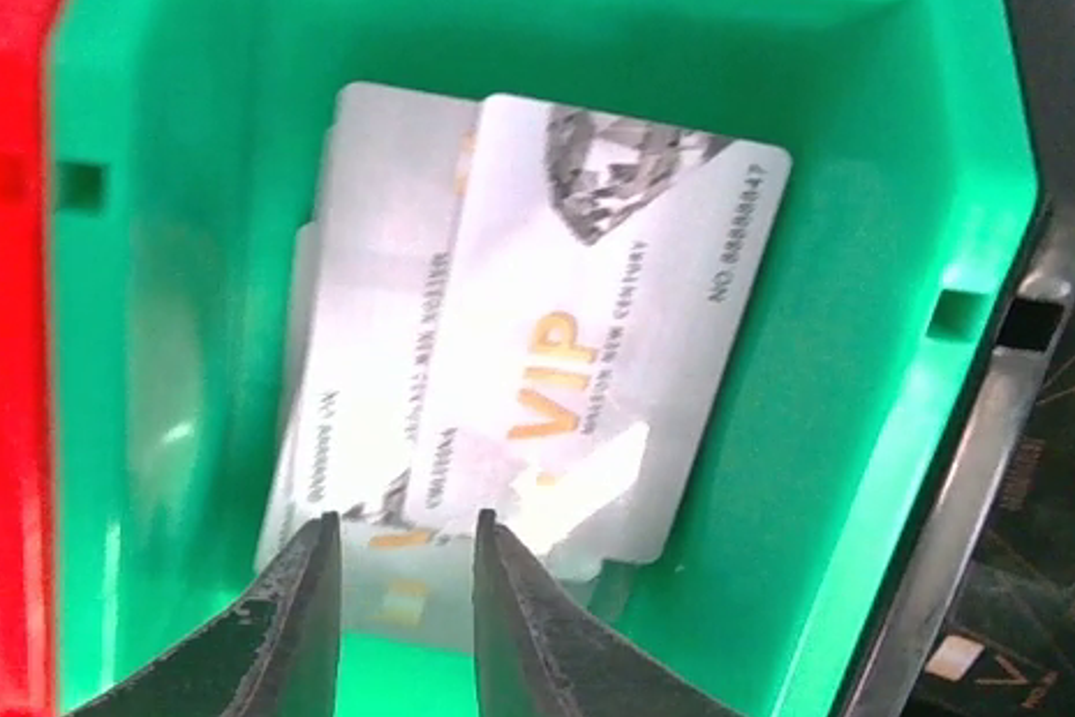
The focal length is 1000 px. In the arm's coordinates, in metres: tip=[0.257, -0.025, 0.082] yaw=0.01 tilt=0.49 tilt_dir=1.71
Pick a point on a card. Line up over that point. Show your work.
Card: pixel (613, 223)
Spot straight below the gripper: (423, 422)
Gap right in the picture: about 0.033 m
Gap up in the picture: about 0.040 m
Picture right, in the arm's axes = (cos(yaw), sin(yaw)) = (cos(0.01), sin(0.01)) = (1.000, 0.010)
Picture up, in the arm's axes = (-sin(yaw), cos(yaw)) = (-0.010, 1.000)
Move = gap right * picture right + gap up * picture up = 0.033 * (1.000, 0.010) + 0.040 * (-0.010, 1.000) = (0.033, 0.040) m
Target = tip + move = (0.257, -0.025) + (0.033, 0.040) = (0.290, 0.015) m
Distance to move = sqrt(0.033^2 + 0.040^2) = 0.052 m
Lined up to begin with (within 0.02 m)? 0.052 >= 0.02, so no
